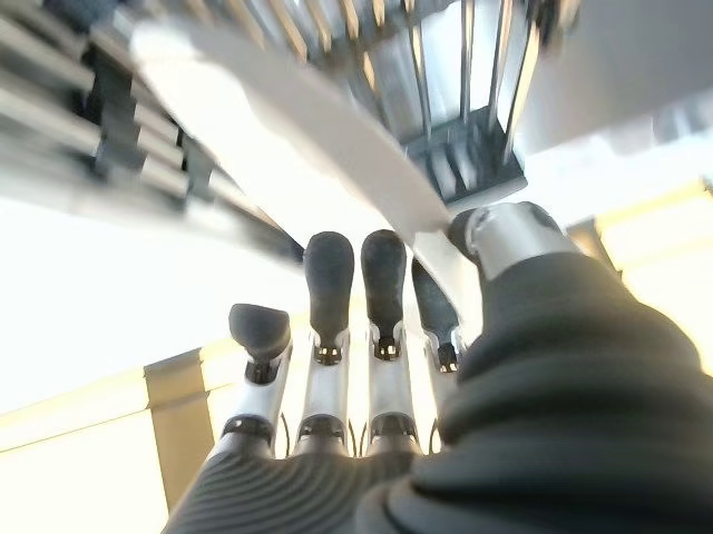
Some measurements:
### How far back from the lens is the spot at pixel (x=450, y=139), in m? Just the number.
0.271

### Could you estimate how far the spot at pixel (x=492, y=151) is from the camera, in m? Just the number.
0.266

### If I drew a straight line from the spot at pixel (x=450, y=139) to the spot at pixel (x=492, y=151), how long would it be, in m? Just the number.
0.034

